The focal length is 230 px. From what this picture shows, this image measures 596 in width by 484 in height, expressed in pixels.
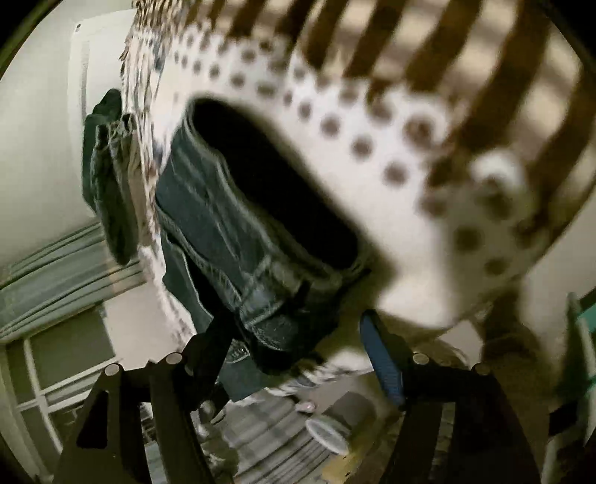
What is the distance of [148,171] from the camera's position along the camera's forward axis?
31.4 cm

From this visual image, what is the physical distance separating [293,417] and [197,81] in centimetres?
201.5

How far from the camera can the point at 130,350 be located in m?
1.494

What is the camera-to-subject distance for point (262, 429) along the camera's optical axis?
135.8cm

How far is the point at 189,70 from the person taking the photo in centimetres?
14.0

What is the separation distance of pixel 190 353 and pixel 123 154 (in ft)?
1.630

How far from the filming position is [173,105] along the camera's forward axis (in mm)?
176

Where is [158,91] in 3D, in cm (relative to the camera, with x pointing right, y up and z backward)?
(-17.6, 20.4, -19.4)

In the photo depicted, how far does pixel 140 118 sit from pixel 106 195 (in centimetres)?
19.8

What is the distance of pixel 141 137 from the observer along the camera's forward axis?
31.4 centimetres

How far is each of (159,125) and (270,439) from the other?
1.926 metres

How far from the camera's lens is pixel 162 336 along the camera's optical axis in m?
1.649

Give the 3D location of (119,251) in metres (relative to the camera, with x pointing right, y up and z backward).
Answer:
(-0.480, 0.003, -0.476)

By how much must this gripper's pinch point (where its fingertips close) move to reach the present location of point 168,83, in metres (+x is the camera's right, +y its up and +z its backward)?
(-0.146, 0.225, -0.042)

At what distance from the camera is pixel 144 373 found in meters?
0.067

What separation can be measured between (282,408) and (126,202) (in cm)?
180.8

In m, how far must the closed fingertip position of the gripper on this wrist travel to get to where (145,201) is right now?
0.556

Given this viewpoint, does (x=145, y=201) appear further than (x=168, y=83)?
Yes

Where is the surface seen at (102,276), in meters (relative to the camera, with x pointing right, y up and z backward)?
(-1.909, -0.228, -1.615)

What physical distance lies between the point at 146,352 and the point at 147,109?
6.577 ft

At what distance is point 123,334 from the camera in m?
1.535
